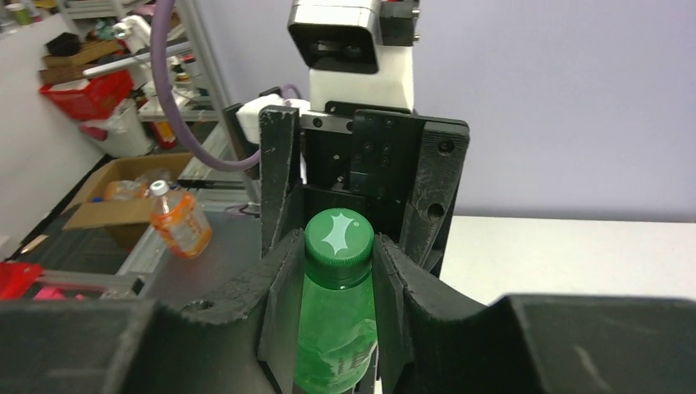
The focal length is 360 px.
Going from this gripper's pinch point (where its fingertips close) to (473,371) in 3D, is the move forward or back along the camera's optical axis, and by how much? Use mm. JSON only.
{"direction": "back", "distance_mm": 104}

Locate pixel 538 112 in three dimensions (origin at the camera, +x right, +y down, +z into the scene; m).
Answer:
(0.364, -0.159, 0.666)

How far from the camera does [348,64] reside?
0.19 metres

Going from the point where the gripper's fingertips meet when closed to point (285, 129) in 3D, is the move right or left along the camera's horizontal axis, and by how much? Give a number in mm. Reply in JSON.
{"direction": "left", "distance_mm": 30}

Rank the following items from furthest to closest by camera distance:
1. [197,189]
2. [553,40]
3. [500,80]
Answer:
[197,189] → [500,80] → [553,40]

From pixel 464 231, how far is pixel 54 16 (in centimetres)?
266.5

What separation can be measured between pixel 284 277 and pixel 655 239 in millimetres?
954

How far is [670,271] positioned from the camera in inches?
27.78

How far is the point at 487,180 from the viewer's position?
2.608 ft

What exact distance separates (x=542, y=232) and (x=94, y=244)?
7.358 feet

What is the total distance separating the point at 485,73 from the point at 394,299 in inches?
25.19

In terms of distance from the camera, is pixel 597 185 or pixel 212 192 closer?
pixel 597 185

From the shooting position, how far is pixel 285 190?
0.19 metres

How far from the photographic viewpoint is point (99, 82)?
83.87 inches

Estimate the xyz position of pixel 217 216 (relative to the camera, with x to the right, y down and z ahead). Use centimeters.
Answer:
(-34.0, 5.2, 94.8)

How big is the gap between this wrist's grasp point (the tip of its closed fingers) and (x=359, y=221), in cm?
1.2

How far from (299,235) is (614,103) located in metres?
0.73

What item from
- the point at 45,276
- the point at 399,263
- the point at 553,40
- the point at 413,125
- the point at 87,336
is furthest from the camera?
the point at 45,276

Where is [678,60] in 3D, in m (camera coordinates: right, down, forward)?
(0.541, -0.221, 0.573)

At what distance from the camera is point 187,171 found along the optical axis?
3.639ft

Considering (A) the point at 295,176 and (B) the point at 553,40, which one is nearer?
(A) the point at 295,176

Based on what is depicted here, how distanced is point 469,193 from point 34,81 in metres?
2.48

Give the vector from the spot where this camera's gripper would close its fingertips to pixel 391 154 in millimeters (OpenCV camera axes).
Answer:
(28, -42, 50)

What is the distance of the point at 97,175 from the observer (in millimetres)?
1412

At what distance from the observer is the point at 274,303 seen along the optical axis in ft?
0.28

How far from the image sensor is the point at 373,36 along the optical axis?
165mm

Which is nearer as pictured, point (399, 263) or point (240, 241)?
point (399, 263)
